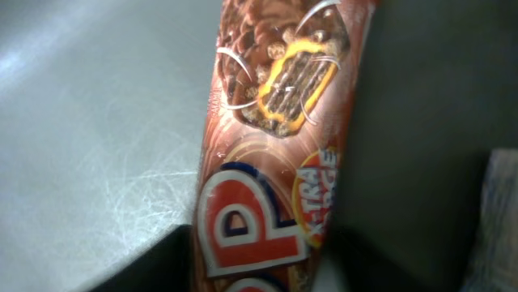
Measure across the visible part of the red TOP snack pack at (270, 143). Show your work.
True size ≈ 4.3 cm
Endpoints: (205, 135), (341, 153)
Size in the image = √((341 - 205)² + (153 - 135)²) = 137 px
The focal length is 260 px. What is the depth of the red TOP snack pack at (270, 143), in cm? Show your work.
Distance from the camera = focal length × true size / size in the image = 260 × 4.3 / 137 = 8.2 cm
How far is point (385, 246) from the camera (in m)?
0.094
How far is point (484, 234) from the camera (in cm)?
8.7
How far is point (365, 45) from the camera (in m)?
0.089
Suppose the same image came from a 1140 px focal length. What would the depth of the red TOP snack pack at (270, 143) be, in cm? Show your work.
Distance from the camera = focal length × true size / size in the image = 1140 × 4.3 / 137 = 35.8 cm
